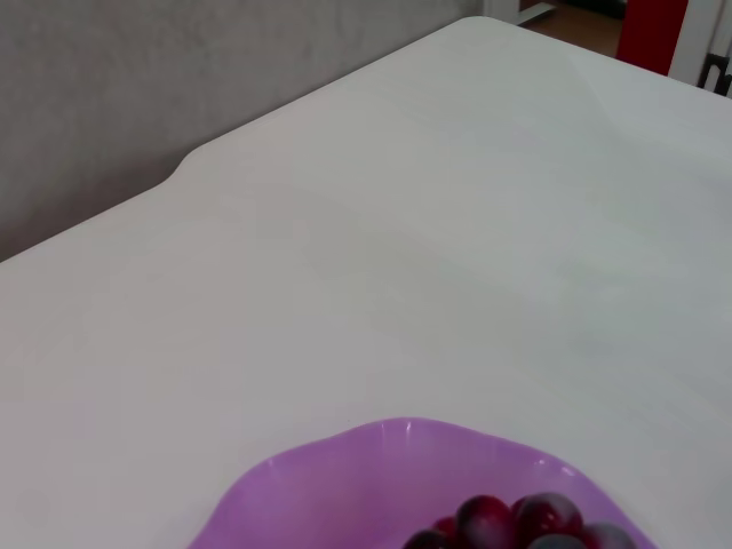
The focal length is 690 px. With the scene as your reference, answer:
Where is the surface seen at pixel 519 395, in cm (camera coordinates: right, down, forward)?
(9.3, 6.8, 40.4)

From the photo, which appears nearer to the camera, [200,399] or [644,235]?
[200,399]

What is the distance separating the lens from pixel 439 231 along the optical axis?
20.32 inches

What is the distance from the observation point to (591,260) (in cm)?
48.3

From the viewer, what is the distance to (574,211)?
0.524 meters

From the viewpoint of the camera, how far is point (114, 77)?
53.5 centimetres

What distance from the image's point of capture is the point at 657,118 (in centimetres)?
61.0

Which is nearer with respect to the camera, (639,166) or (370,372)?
(370,372)

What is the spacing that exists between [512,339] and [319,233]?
6.63 inches

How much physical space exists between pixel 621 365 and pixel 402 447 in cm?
15.2

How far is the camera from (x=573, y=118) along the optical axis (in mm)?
620

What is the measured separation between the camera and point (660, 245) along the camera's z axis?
490 millimetres

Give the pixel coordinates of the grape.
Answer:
(520,520)

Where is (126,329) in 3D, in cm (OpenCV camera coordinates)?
(-15.2, 3.4, 46.0)

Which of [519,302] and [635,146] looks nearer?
[519,302]

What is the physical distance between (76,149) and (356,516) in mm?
363

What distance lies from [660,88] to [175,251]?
18.15 inches

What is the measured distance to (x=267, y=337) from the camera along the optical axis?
449mm
